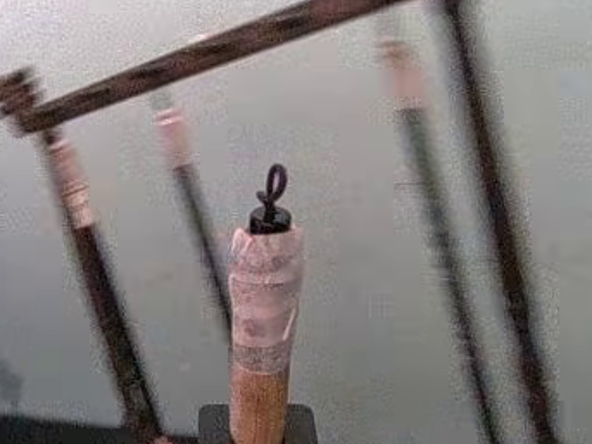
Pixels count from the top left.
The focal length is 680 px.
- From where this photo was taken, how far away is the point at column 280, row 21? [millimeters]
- approx. 279 millimeters
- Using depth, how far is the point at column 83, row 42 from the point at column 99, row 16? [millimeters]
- approx. 31 millimeters
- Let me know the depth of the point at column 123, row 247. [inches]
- approx. 25.2 inches
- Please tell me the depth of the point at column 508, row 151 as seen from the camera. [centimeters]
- approx. 43.2 centimeters
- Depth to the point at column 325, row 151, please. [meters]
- approx. 0.495 meters
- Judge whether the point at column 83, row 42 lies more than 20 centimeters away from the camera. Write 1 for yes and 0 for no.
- 1
